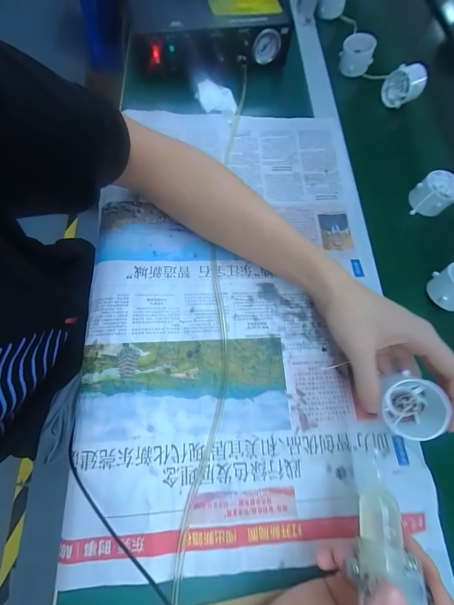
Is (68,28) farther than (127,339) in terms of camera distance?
Yes

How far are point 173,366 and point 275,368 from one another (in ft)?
0.357

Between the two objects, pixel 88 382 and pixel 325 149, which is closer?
pixel 88 382

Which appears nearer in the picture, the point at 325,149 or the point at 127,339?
the point at 127,339

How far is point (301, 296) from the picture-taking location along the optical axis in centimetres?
31.6

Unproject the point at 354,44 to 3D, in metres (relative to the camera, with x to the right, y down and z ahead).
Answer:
(0.216, -0.438, 0.454)

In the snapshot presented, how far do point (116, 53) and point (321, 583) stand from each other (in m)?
0.946

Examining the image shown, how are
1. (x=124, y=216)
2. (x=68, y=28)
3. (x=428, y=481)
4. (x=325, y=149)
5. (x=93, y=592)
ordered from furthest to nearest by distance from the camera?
(x=68, y=28) → (x=325, y=149) → (x=124, y=216) → (x=428, y=481) → (x=93, y=592)

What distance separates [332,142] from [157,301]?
0.352 meters

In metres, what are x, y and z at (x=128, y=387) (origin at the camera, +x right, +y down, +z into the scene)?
(-0.100, 0.086, 0.270)

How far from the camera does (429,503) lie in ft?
0.803

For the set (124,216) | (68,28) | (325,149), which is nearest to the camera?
(124,216)

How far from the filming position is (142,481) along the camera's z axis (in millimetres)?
245

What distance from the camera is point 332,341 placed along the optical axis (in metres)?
0.297

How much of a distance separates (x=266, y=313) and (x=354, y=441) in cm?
15.6

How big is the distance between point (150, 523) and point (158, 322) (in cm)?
18.3

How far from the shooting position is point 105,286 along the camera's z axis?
303mm

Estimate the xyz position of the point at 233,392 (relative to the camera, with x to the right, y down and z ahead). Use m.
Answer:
(0.006, 0.093, 0.276)

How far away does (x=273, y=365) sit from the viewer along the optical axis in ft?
0.941

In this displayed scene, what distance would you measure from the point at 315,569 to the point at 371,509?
0.097 meters

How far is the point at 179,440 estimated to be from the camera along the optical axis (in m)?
0.259

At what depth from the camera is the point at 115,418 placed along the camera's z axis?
26.0 centimetres

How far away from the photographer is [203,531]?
0.237 metres
